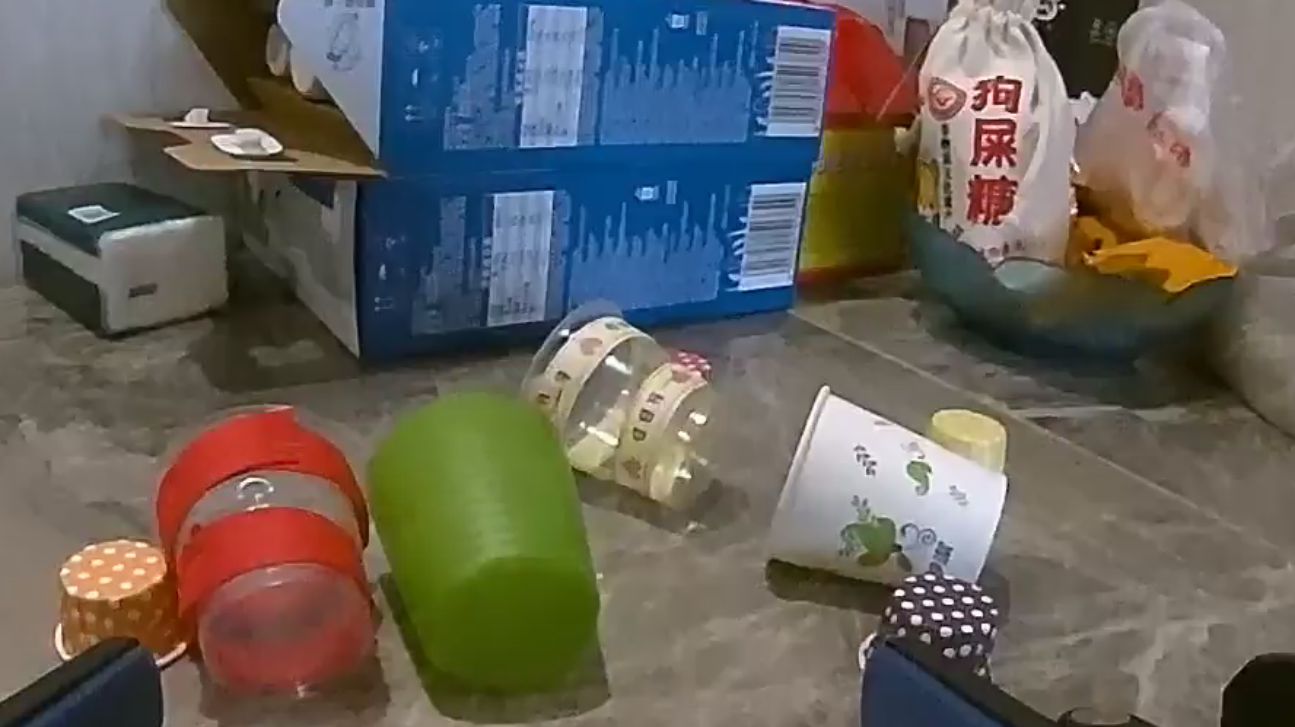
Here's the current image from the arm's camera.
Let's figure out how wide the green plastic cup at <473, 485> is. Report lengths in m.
0.063 m
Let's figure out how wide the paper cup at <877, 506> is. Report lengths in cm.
5.7 cm
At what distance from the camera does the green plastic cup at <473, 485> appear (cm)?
34.2 cm
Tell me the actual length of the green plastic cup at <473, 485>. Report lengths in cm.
10.3 cm
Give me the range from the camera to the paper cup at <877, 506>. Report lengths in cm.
37.1 cm
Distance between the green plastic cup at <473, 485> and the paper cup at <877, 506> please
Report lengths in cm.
14.6 cm
